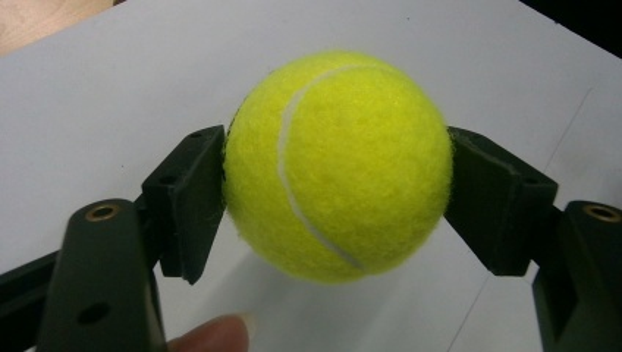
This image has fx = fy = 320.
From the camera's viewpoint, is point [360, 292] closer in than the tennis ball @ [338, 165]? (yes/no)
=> No.
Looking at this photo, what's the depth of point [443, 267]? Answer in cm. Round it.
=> 18 centimetres.
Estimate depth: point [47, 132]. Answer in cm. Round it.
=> 18 centimetres.
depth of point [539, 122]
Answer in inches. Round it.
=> 9 inches.
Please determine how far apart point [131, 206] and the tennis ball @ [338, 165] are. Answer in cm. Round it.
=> 5 centimetres.
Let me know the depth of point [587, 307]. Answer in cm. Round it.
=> 6 centimetres.
